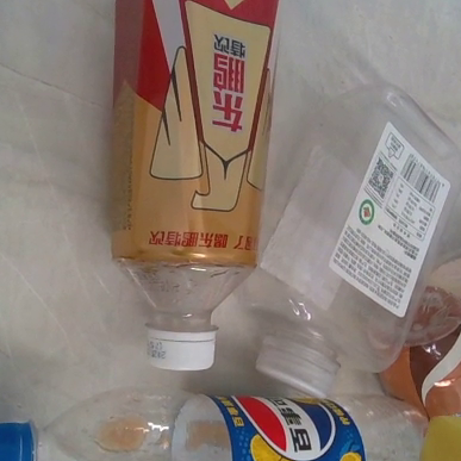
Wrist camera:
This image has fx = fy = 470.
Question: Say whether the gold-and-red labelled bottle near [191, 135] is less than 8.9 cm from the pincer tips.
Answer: no

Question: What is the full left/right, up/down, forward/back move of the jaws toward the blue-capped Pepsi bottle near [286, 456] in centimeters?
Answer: Move 4.4 cm to the right, 9.2 cm down and 7.9 cm forward.

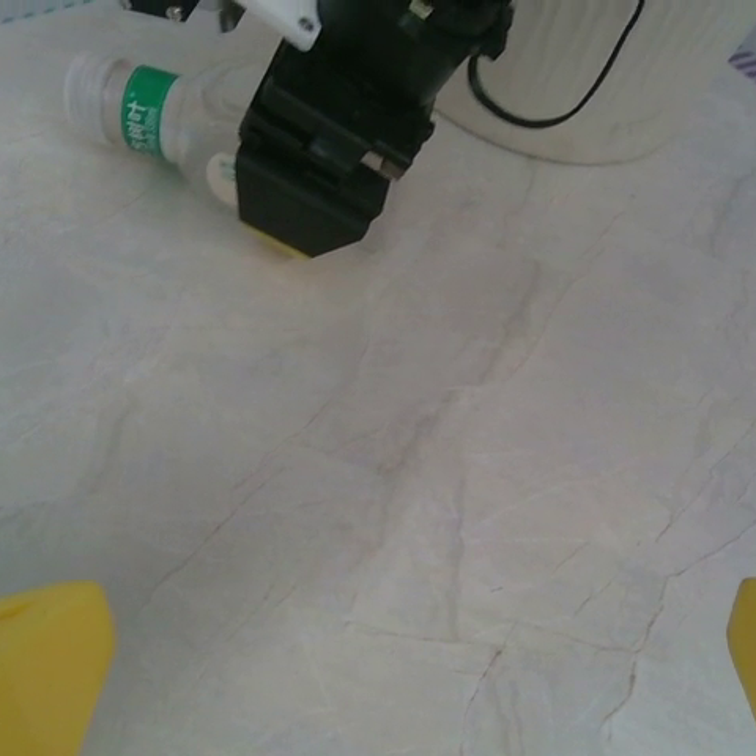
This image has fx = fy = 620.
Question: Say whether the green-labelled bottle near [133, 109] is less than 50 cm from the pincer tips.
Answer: yes

